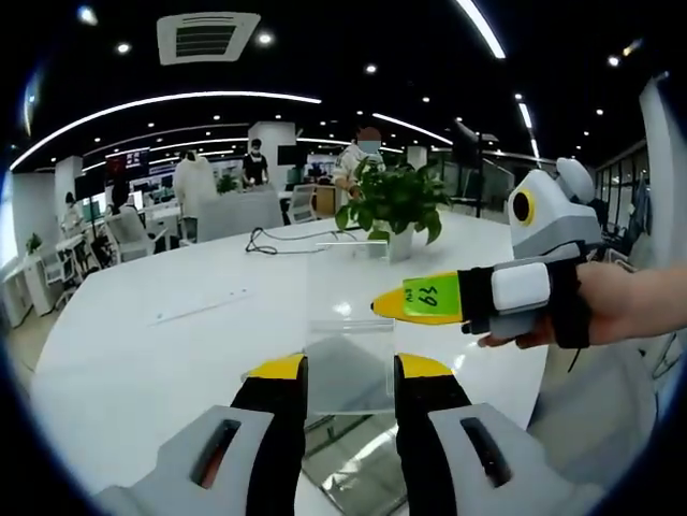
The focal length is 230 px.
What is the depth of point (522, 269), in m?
0.096
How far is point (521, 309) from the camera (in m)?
0.092
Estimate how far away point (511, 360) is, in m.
0.280
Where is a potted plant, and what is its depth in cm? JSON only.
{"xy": [394, 206], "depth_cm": 61.3}
